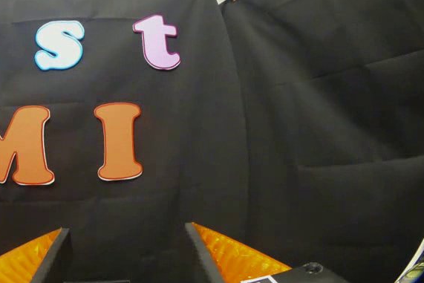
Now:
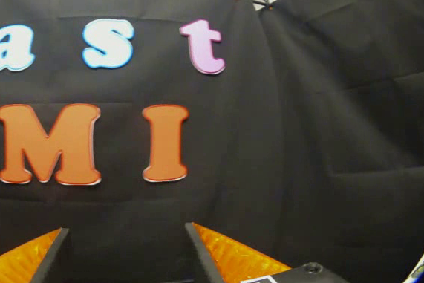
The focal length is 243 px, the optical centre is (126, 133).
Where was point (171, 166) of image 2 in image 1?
[126, 164]
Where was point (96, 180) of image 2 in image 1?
[51, 179]
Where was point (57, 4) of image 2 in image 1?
[12, 9]
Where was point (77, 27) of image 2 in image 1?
[30, 31]
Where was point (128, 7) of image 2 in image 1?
[81, 8]
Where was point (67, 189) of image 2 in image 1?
[24, 189]
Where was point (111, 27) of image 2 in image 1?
[62, 29]
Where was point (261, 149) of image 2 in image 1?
[221, 144]
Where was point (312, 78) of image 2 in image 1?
[276, 68]
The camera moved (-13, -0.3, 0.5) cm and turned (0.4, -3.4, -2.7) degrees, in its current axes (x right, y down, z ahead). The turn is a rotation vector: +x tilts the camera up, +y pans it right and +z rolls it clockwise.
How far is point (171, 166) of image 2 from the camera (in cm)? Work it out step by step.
Match in image 1: (126, 164)
Lens distortion: too large to triangulate
Depth ≈ 89.9 cm
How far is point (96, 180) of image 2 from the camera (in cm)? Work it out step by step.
Match in image 1: (51, 179)
Lens distortion: too large to triangulate
Depth ≈ 86.5 cm
